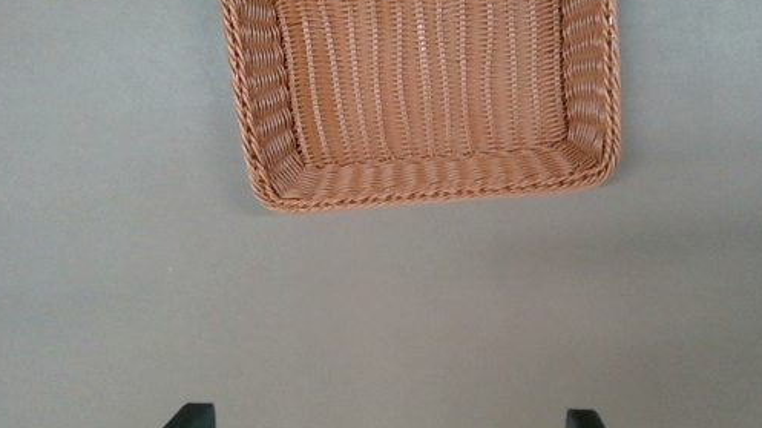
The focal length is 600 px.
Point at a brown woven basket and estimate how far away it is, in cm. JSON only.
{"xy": [419, 60], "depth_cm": 59.0}
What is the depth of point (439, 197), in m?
0.560
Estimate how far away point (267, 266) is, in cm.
63.4
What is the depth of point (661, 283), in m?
0.631
